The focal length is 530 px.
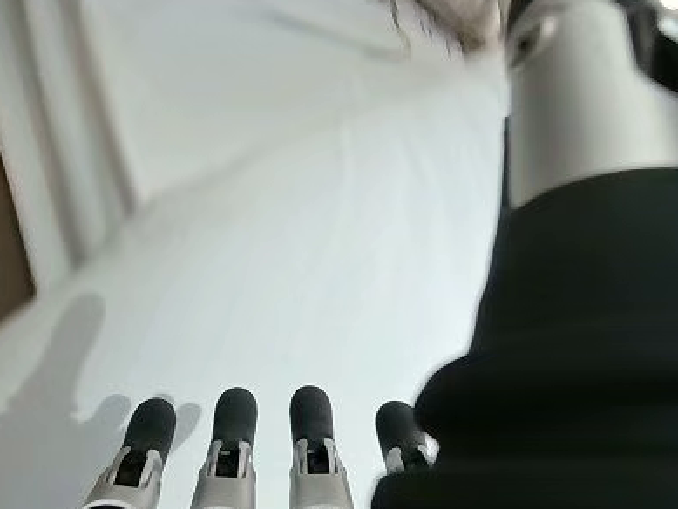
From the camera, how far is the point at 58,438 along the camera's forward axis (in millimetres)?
233

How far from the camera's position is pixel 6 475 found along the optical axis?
0.724ft

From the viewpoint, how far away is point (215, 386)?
27.0 centimetres

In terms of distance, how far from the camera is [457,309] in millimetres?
392

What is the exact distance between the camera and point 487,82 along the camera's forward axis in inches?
26.62

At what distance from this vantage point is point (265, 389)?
28.0cm

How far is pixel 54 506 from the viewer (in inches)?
8.66

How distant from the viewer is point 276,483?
0.261 m

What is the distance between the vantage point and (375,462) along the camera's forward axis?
0.291 m
